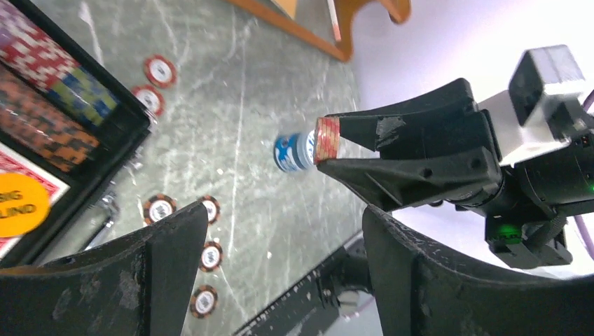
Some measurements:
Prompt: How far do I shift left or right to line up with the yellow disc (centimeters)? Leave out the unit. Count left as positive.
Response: 21.0

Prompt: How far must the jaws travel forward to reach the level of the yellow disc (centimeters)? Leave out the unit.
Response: 5.2

